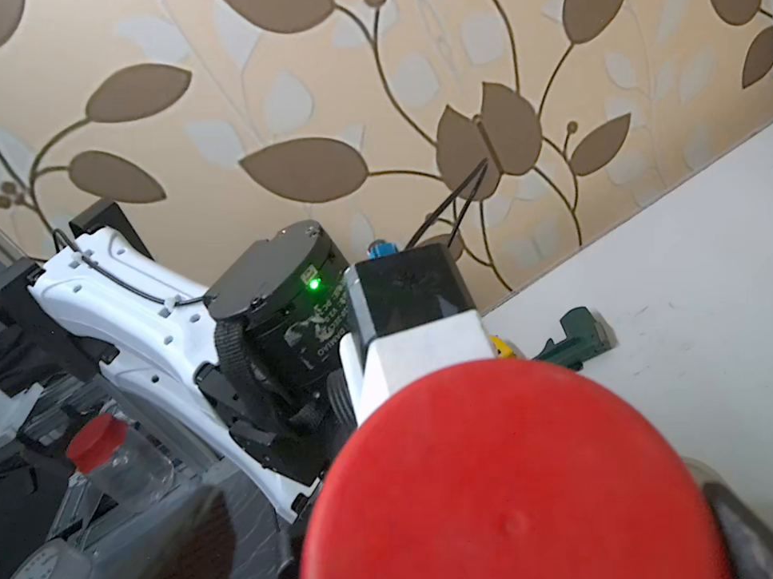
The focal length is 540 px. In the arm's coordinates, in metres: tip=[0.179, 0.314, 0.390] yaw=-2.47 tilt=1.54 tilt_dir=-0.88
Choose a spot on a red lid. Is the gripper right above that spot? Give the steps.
Red lid: at (515, 562)
Going straight down, the gripper lands at: (453, 517)
Gap right in the picture ≈ 0.016 m
Gap up in the picture ≈ -0.017 m
Picture right, in the arm's axes = (cos(yaw), sin(yaw)) = (cos(-2.47), sin(-2.47)) = (-0.783, -0.622)
Picture up, in the arm's axes = (-sin(yaw), cos(yaw)) = (0.622, -0.783)
Move = gap right × picture right + gap up × picture up = 0.016 × (-0.783, -0.622) + (-0.017) × (0.622, -0.783) = (-0.023, 0.003) m
Target = tip + move = (0.179, 0.314) + (-0.023, 0.003) = (0.156, 0.317) m
Distance to move = √((-0.023)² + 0.003²) = 0.023 m
Lined up (within 0.02 m)? 0.023 ≥ 0.02, so no
